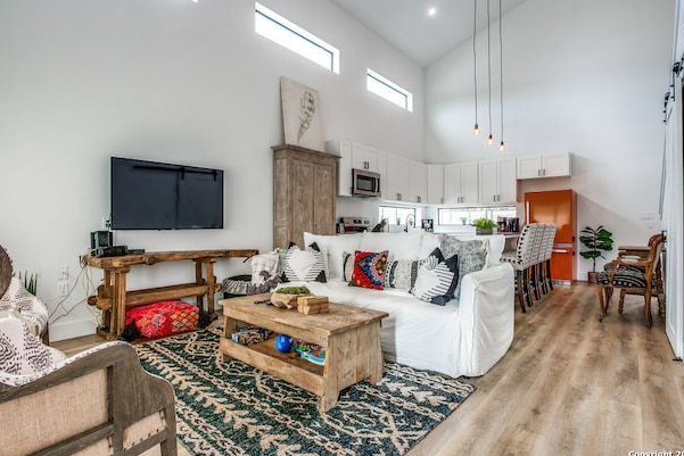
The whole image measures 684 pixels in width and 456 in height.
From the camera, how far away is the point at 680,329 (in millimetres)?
2776

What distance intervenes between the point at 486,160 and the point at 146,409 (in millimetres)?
7522

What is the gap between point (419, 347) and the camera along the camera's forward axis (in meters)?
2.62

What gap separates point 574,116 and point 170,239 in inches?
277

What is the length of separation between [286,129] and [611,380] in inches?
171

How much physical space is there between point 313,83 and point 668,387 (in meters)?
5.24

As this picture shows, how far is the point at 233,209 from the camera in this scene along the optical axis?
455 centimetres

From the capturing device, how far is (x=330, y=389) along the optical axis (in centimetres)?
202

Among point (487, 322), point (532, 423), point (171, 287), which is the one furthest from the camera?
point (171, 287)

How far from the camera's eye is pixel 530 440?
1.76m

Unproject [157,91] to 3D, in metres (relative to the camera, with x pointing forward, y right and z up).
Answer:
(3.83, -1.96, 1.45)

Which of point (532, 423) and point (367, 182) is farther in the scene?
point (367, 182)

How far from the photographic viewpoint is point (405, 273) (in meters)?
3.16

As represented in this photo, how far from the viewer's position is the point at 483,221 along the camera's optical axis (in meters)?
5.80

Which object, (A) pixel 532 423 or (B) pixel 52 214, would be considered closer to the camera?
(A) pixel 532 423

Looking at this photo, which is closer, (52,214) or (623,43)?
(52,214)

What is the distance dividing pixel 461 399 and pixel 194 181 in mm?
3380

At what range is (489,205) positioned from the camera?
7571 millimetres

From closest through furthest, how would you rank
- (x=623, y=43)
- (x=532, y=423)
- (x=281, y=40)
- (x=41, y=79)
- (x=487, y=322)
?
(x=532, y=423) < (x=487, y=322) < (x=41, y=79) < (x=281, y=40) < (x=623, y=43)

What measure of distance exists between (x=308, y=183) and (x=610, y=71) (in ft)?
18.7

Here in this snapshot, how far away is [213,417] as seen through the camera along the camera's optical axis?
6.30 feet

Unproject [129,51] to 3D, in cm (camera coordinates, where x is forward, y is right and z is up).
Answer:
(361, -213, 177)

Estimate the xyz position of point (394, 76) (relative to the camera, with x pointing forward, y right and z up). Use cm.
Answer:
(742, 106, 308)
